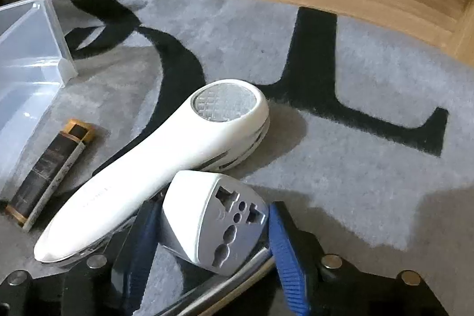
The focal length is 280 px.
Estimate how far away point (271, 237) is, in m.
0.104
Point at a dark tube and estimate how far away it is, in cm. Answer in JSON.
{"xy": [52, 174], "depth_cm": 14.2}
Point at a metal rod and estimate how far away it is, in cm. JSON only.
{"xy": [192, 311], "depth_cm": 10.1}
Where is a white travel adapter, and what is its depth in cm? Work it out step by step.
Position in the image: (215, 219)
Edges: (190, 262), (232, 178)
Apparent size = √((232 - 190)² + (262 - 178)²) = 94 px
True size ≈ 3.6 cm
Depth = focal length · true size / apparent size = 280 · 3.6 / 94 = 10.7 cm
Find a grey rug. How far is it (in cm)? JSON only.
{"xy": [375, 159], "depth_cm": 15.2}
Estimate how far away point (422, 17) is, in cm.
24.1
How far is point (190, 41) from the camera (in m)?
0.228
